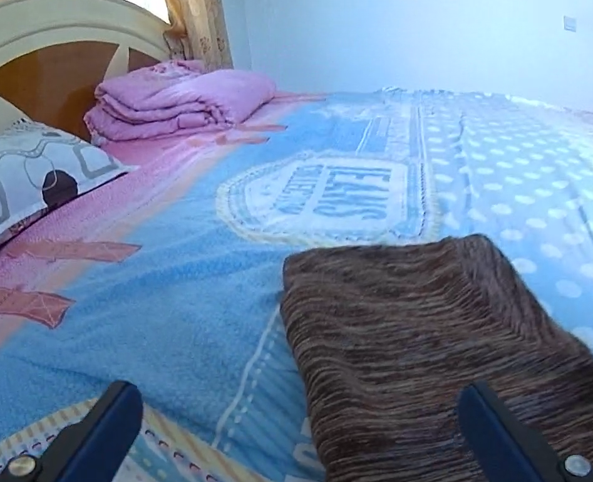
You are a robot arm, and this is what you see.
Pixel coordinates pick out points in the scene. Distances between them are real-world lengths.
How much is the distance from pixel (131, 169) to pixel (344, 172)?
17.4 inches
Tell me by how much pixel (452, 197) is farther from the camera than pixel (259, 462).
12.1 inches
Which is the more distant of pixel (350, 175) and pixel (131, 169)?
Pixel (131, 169)
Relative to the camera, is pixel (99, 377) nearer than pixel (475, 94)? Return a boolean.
True
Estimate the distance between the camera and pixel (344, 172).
24.1 inches
